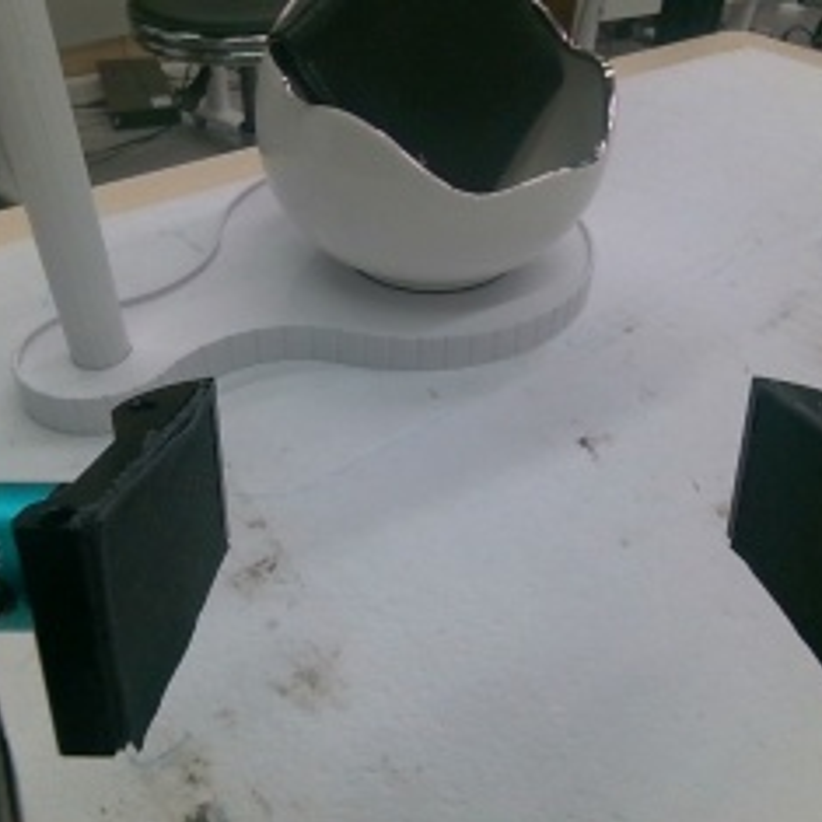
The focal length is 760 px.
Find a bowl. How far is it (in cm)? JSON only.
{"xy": [424, 194], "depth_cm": 24.7}
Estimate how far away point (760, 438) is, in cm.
10.4
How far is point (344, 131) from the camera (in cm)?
24.3
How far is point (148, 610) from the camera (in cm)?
8.0
